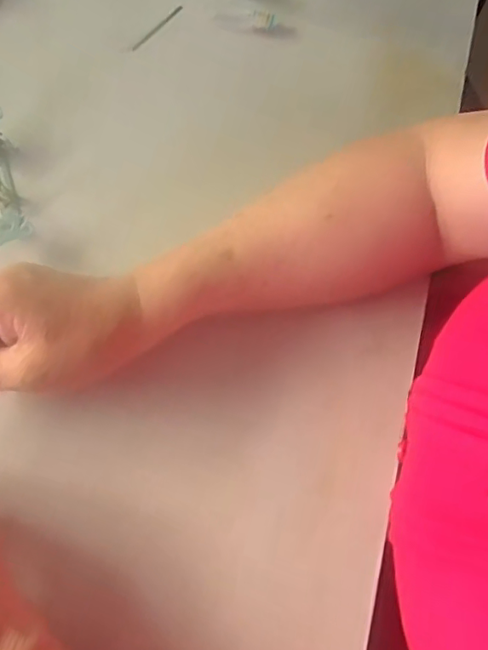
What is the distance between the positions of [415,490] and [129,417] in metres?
0.181

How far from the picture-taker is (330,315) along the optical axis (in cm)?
38.7

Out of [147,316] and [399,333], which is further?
[399,333]

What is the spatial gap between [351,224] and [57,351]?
19.6 centimetres

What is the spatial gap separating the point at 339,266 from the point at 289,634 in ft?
0.749

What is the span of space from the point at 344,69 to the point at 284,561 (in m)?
0.391

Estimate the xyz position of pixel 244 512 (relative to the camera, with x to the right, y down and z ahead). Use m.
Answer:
(0.000, 0.118, 0.367)

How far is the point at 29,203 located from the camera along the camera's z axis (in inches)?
15.34

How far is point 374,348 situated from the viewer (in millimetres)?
396

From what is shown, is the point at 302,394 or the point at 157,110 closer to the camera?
the point at 302,394

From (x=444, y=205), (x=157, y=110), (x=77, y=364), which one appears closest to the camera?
(x=77, y=364)

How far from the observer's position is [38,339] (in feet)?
0.985

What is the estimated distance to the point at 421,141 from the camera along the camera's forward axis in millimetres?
359

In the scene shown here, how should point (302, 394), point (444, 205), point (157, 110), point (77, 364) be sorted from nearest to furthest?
point (77, 364), point (444, 205), point (302, 394), point (157, 110)

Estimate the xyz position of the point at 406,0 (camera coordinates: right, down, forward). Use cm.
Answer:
(15.0, -29.8, 47.0)

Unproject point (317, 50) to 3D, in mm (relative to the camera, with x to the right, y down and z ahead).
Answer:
(64, -241, 453)

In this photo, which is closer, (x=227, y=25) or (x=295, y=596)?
(x=295, y=596)

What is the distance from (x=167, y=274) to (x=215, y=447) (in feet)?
0.401

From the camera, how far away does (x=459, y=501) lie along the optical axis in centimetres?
25.3

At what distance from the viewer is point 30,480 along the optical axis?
358mm

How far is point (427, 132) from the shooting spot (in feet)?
1.179

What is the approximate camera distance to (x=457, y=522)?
25.1cm

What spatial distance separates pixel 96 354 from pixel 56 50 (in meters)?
0.265
